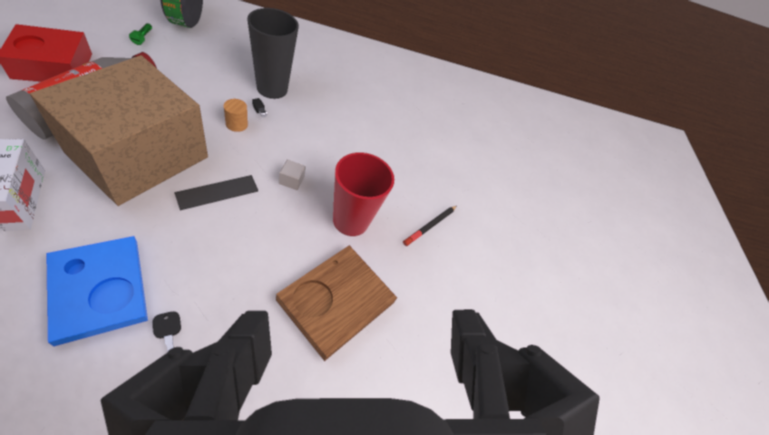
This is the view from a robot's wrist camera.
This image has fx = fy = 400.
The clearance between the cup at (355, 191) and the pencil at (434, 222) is 0.046 m.
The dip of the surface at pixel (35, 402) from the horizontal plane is 0 deg.
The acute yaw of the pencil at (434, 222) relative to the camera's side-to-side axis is 43 deg.
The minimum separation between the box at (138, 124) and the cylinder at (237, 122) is 0.051 m.
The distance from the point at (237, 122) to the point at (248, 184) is 0.095 m.
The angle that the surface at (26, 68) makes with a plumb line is 0 deg.
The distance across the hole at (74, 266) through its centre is 0.017 m.
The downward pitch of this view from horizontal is 53 deg.
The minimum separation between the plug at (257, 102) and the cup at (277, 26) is 0.016 m.
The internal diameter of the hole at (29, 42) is 0.031 m.
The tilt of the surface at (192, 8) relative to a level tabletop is 90 deg.
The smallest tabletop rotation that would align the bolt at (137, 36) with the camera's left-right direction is 80 deg.
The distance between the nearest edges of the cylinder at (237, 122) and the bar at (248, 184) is 0.079 m.
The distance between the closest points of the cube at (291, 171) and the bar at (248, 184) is 0.027 m.
